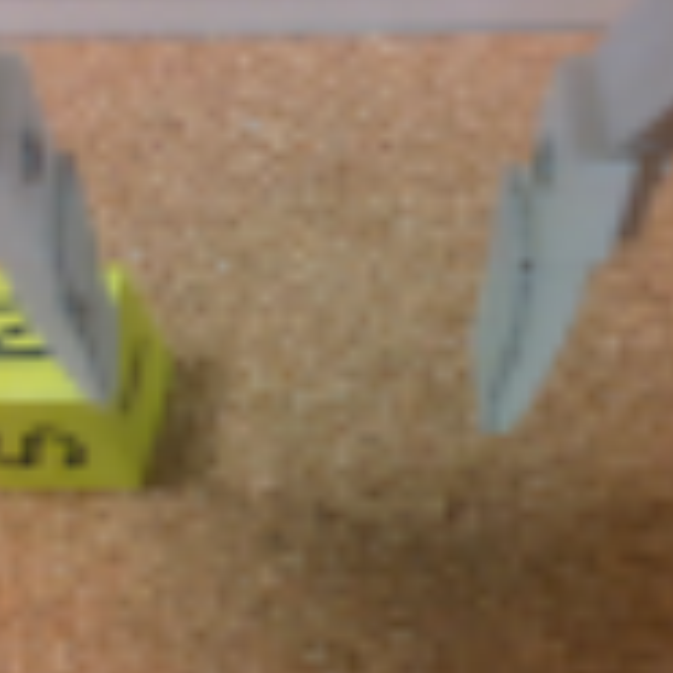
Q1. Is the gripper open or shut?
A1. The gripper is open.

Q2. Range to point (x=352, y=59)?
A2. 314 millimetres

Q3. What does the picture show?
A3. Two grey gripper fingers are above a speckled brown surface, with a yellow block with black markings at the left.

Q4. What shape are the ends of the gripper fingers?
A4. Tapered, narrowing to a tip

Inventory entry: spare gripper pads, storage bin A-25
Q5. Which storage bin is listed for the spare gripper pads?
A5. The spare gripper pads are listed in storage bin A-25.

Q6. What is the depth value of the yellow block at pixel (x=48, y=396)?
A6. 216 millimetres

